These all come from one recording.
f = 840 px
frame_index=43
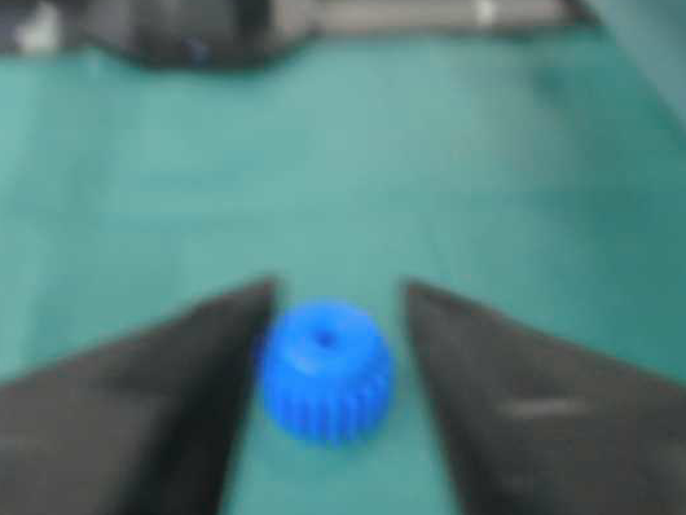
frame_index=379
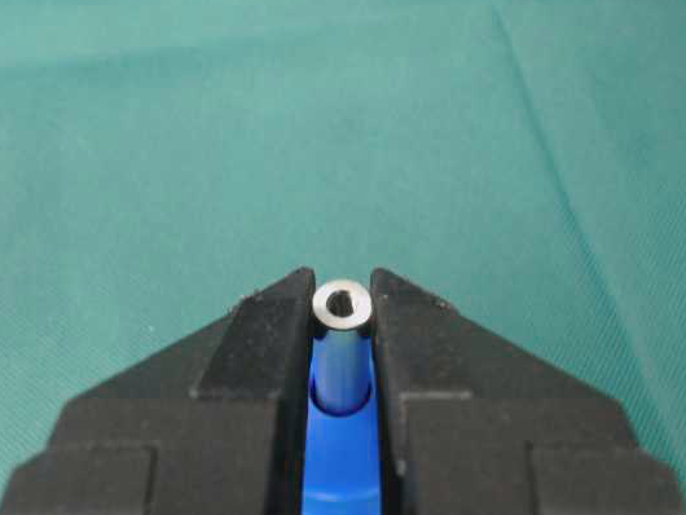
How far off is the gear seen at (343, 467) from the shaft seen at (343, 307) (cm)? 4.6
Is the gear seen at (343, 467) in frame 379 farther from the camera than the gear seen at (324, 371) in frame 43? no
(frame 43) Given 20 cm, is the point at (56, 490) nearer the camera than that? yes
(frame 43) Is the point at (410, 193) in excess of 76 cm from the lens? no
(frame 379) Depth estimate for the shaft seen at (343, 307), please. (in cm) 14.2
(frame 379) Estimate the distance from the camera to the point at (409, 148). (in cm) 27.7
